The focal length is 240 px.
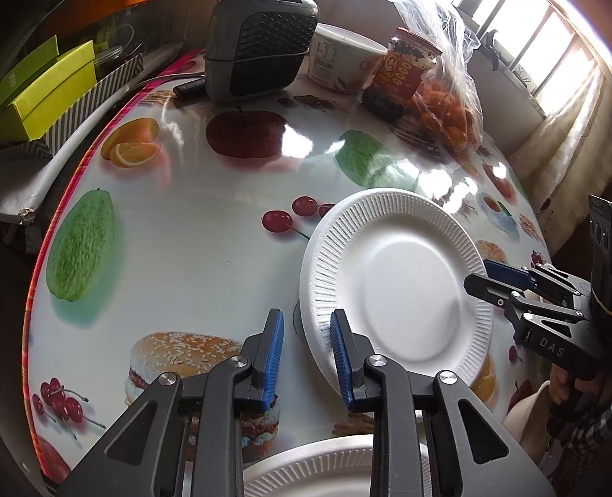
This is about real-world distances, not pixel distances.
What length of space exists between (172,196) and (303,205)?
9.8cm

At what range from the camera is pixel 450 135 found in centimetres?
27.5

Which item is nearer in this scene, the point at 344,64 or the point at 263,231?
the point at 263,231

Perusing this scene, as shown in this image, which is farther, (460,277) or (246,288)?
(460,277)

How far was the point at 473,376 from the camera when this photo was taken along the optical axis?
0.427 ft

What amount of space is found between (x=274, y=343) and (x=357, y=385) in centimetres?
3.7

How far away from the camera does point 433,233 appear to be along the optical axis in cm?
17.9

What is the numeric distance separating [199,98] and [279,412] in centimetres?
29.9

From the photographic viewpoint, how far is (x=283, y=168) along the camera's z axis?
7.19 inches

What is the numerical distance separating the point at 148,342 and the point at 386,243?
174 millimetres

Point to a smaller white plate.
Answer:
[325, 470]

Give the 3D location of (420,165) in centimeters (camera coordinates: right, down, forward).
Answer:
(13.8, -10.8, 24.1)

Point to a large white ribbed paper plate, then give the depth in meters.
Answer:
(398, 287), 0.158 meters

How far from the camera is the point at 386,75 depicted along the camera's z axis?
0.22m

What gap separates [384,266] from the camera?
0.528ft

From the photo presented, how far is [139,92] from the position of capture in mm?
193

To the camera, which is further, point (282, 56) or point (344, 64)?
point (344, 64)

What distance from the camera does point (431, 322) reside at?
0.15 meters

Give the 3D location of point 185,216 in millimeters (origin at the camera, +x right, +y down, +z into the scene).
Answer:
(-82, -28, 145)
